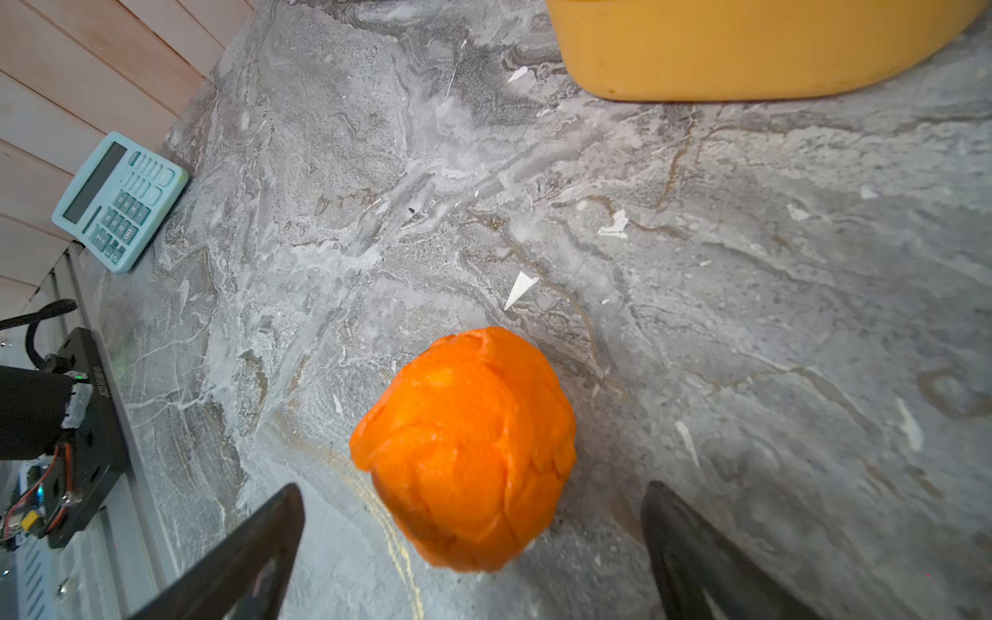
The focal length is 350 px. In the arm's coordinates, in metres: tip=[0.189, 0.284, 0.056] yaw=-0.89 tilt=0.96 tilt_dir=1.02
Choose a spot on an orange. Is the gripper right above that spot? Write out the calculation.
Orange: pixel (466, 450)
Going straight down, the gripper lands at: (478, 503)
Offset right in the picture ≈ 0.005 m, after correcting for the viewing angle (in raw pixels, the point is left of the landing spot)
Offset up in the picture ≈ 0.011 m
Picture right, in the arm's axes = (cos(yaw), sin(yaw)) = (cos(-0.89), sin(-0.89)) = (0.629, -0.777)
Picture up, in the arm's axes = (-sin(yaw), cos(yaw)) = (0.777, 0.629)
Move = offset right · picture right + offset up · picture up = 0.005 · (0.629, -0.777) + 0.011 · (0.777, 0.629) = (0.012, 0.003) m
New position = tip + move = (0.189, 0.284) + (0.012, 0.003) = (0.201, 0.287) m
Length of the move = √(0.012² + 0.003²) = 0.012 m
Lined up (within 0.02 m)? 0.012 < 0.02, so yes
